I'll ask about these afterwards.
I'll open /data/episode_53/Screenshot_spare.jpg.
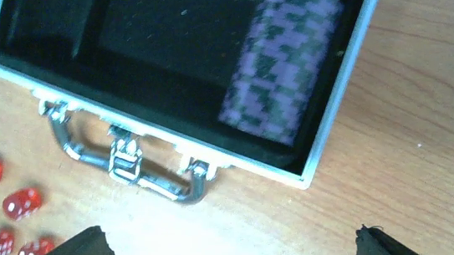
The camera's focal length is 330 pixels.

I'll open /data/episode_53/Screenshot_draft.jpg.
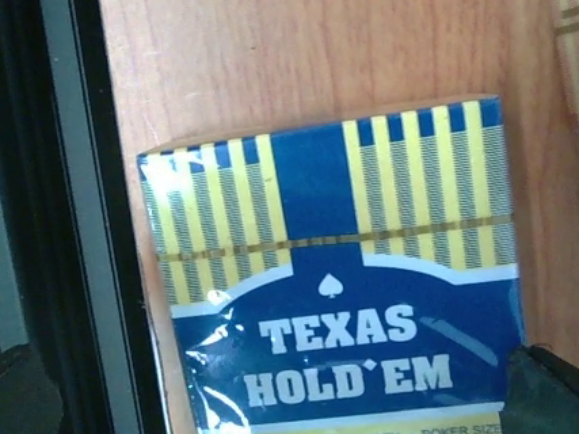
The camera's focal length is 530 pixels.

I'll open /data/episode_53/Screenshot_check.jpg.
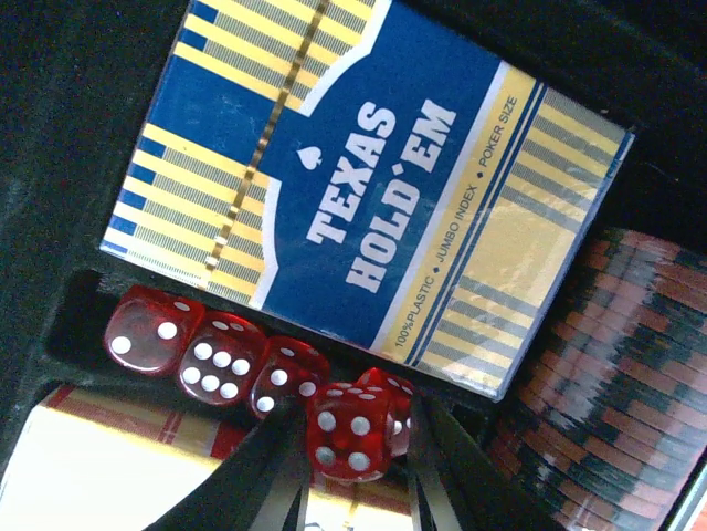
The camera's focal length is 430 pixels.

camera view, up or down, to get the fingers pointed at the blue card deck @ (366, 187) up
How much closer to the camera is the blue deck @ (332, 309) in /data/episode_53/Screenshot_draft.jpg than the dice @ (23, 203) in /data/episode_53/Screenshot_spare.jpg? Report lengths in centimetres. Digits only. 11.8
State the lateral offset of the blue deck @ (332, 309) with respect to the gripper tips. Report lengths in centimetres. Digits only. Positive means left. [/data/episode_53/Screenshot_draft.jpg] -1.0
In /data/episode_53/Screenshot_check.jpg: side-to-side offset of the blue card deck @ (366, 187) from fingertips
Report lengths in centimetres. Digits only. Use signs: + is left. -0.1
